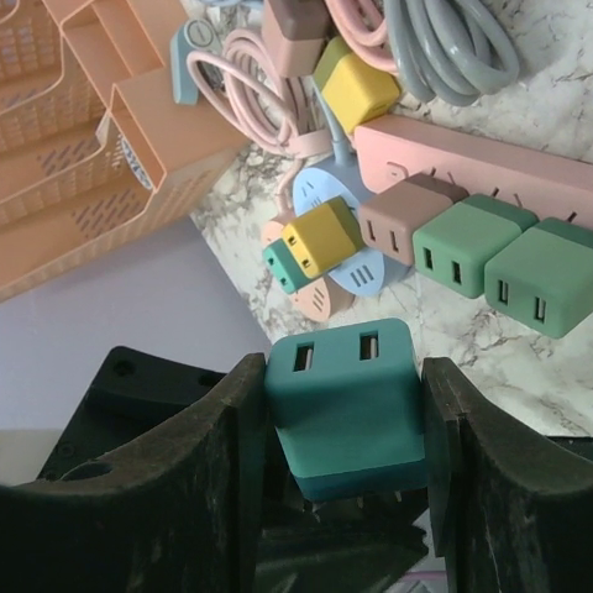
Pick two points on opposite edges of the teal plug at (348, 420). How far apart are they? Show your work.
True size: about 4.7 cm
Edges: (332, 329), (362, 493)
Size in the image = sqrt((362 - 332)^2 + (493 - 329)^2) = 167 px
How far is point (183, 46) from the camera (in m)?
0.436
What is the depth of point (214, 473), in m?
0.087
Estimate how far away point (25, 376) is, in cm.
69.7
